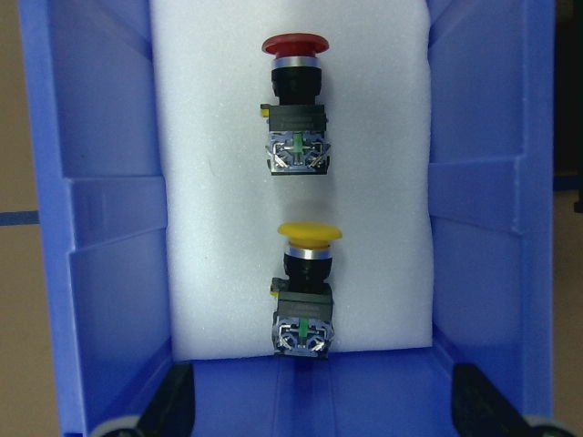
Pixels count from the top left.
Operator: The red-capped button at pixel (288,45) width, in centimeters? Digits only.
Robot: 1.2
